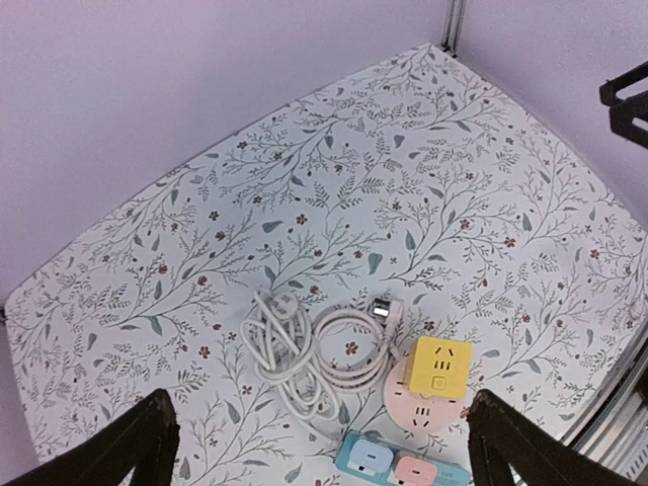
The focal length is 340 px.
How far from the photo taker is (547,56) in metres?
0.511

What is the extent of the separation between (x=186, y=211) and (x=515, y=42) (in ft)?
2.368

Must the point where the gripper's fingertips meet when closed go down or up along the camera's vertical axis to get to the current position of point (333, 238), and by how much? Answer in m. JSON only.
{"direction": "up", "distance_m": 0.052}

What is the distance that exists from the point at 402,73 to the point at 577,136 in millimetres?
387

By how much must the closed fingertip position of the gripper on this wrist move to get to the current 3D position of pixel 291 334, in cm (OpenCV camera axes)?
(-3.8, 6.8, 32.6)

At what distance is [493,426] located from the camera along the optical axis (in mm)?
77

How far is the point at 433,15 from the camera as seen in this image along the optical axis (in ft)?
2.065

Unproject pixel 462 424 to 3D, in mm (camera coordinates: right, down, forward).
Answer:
(175, 232, 362)

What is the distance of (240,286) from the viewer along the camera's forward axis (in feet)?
1.554

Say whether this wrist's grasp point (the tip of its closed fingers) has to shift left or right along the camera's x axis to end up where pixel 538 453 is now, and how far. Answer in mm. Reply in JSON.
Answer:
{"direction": "right", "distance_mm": 48}

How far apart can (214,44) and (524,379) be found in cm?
64.2

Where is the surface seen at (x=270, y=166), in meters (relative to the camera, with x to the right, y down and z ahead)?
(-0.083, -0.118, 0.561)

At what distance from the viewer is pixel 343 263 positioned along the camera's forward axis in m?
0.474

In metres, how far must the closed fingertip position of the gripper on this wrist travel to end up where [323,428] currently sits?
0.339

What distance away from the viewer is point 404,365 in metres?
0.378

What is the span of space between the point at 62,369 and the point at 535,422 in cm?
71.5

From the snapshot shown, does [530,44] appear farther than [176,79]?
Yes

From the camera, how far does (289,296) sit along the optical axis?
45.1cm

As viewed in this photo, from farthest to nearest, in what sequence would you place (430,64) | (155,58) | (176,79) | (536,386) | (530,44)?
(430,64), (530,44), (176,79), (155,58), (536,386)

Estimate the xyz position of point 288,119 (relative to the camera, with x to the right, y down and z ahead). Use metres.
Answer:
(-0.060, -0.216, 0.607)

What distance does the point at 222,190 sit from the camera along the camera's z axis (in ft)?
1.806

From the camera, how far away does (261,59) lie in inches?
20.23

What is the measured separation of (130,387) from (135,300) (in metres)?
0.135

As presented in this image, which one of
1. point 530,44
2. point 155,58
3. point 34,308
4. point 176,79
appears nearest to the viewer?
point 155,58

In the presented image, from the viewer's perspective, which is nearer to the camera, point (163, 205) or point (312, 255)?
point (312, 255)

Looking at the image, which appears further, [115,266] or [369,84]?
[369,84]

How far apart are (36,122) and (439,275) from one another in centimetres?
60.8
